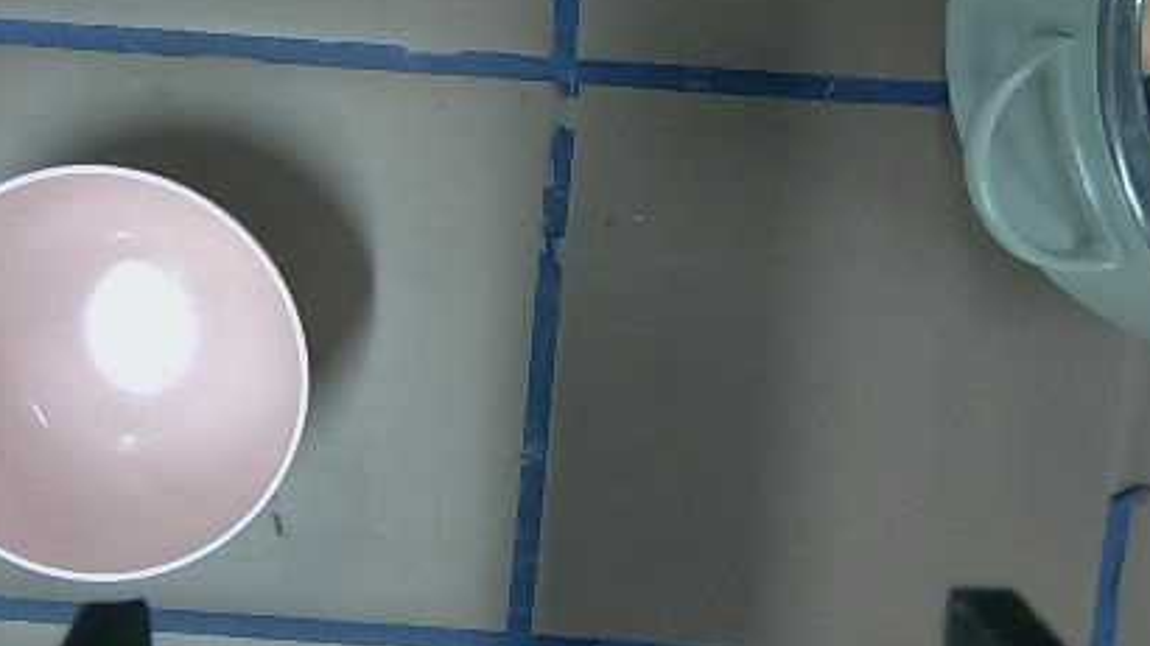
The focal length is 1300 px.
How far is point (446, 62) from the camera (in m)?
0.51
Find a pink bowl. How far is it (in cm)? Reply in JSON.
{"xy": [90, 334], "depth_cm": 51.4}
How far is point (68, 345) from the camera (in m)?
0.51
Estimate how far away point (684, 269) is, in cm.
51.6
